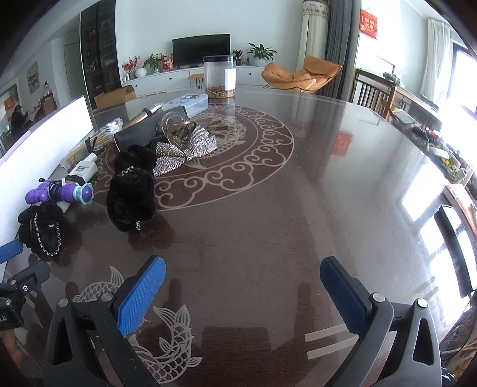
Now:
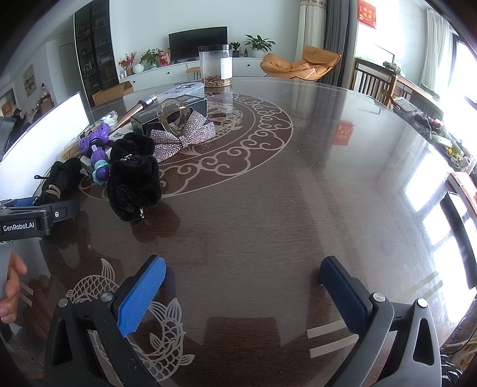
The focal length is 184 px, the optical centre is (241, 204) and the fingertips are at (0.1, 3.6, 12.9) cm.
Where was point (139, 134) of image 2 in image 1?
[142, 147]
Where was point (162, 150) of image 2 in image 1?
[167, 163]
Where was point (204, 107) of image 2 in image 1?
[208, 119]
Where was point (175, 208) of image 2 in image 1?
[183, 221]
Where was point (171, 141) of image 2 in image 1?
[176, 154]
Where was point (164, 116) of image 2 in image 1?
[169, 130]
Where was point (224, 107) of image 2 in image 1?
[227, 120]
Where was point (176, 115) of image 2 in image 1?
[181, 129]
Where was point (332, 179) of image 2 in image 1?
[331, 193]
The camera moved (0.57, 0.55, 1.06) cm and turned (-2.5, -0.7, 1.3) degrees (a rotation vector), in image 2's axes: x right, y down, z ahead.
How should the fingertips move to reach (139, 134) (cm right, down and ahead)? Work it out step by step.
In image 1: (142, 147)
Lens distortion: too large to triangulate
Depth ≈ 15.4 cm
Right of the camera ≈ -10.2 cm
Down from the camera ≈ -7.0 cm
Offset = (right, down, depth) - fingertips = (-10.2, -7.0, 15.4) - (0.1, 3.6, 12.9) = (-10.3, -10.6, 2.5) cm
Between the fingers? no
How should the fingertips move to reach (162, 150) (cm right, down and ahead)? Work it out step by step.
In image 1: (167, 163)
Lens distortion: too large to triangulate
Depth ≈ 18.3 cm
Right of the camera ≈ -8.7 cm
Down from the camera ≈ -6.0 cm
Offset = (right, down, depth) - fingertips = (-8.7, -6.0, 18.3) - (0.1, 3.6, 12.9) = (-8.8, -9.6, 5.4) cm
Between the fingers? no
